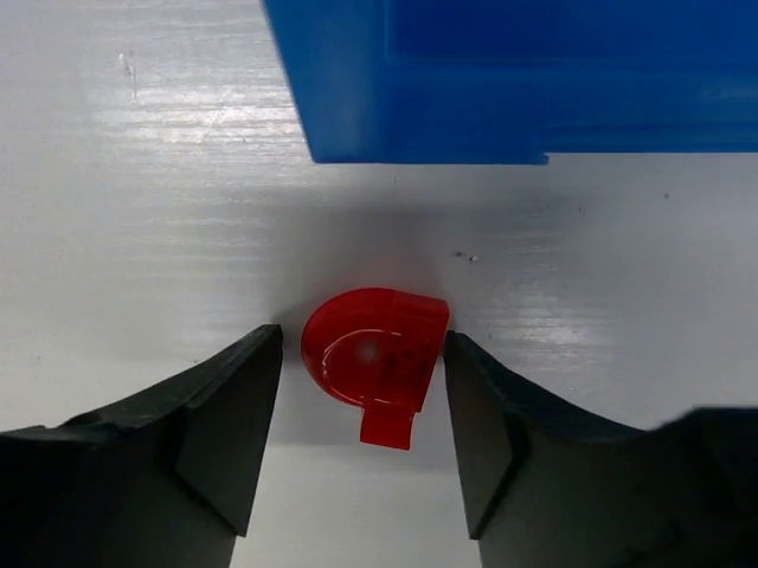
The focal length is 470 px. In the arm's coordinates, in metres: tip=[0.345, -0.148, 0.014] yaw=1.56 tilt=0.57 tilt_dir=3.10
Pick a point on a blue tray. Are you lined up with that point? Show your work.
Blue tray: pixel (646, 53)
Spot straight below the gripper: (360, 340)
Offset right in the picture ~ 0.076 m
Offset up in the picture ~ 0.084 m
Picture right, in the arm's axes = (cos(yaw), sin(yaw)) = (cos(1.56), sin(1.56)) = (0.011, 1.000)
Picture up, in the arm's axes = (-sin(yaw), cos(yaw)) = (-1.000, 0.011)
Move = offset right * picture right + offset up * picture up = 0.076 * (0.011, 1.000) + 0.084 * (-1.000, 0.011) = (-0.083, 0.077) m
Target = tip + move = (0.345, -0.148) + (-0.083, 0.077) = (0.262, -0.071) m
Distance to move = sqrt((-0.083)**2 + 0.077**2) = 0.113 m
Lined up (within 0.02 m)? 0.113 >= 0.02, so no
